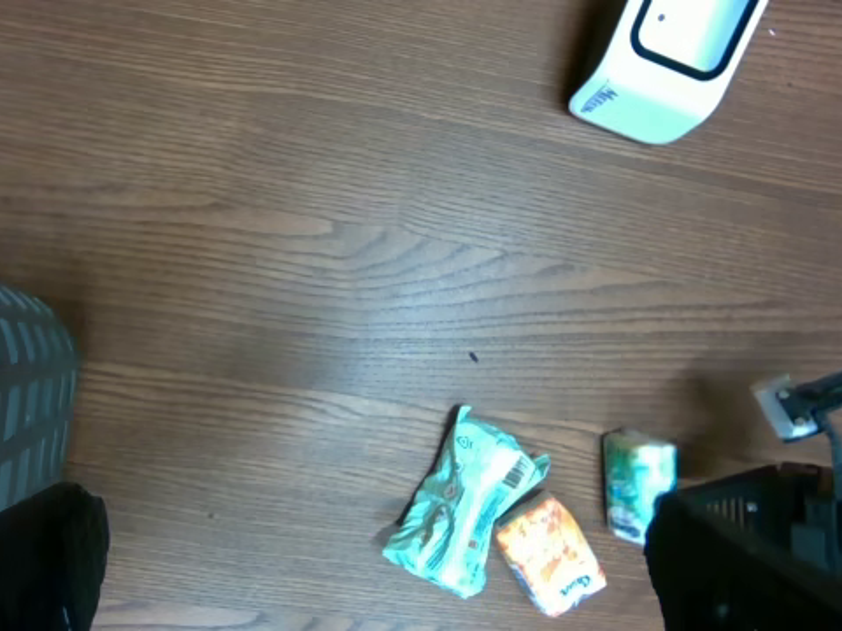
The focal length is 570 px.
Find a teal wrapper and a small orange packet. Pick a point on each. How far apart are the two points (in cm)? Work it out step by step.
Teal wrapper: at (486, 472), depth ≈ 39.6 cm
Small orange packet: at (541, 542), depth ≈ 40.2 cm
Difference across the image ≈ 6.5 cm
Depth difference = 40.2 − 39.6 = 0.6 cm
Distance = √(difference across the image² + depth difference²) = √(6.5² + 0.6²) = 6.5 cm
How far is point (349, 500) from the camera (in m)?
0.411
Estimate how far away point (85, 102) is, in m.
0.390
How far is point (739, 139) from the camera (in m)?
0.456
